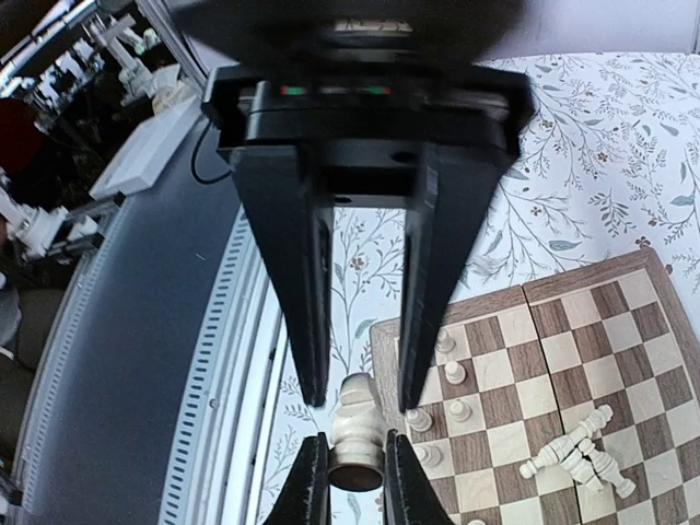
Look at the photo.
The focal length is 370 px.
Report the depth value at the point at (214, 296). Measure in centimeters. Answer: About 45.6 cm.
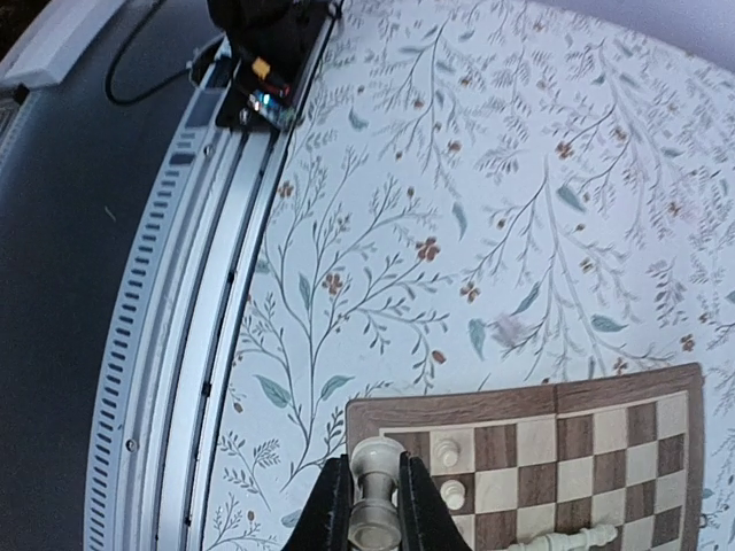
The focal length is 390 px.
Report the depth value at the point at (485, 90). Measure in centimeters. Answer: About 33.8 cm.
